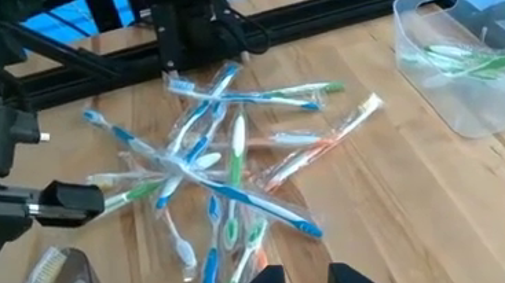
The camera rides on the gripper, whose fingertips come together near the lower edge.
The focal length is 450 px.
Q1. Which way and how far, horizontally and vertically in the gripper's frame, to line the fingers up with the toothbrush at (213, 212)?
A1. 6.8 cm to the left, then 11.1 cm down

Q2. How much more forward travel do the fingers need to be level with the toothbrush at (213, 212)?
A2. approx. 32.1 cm

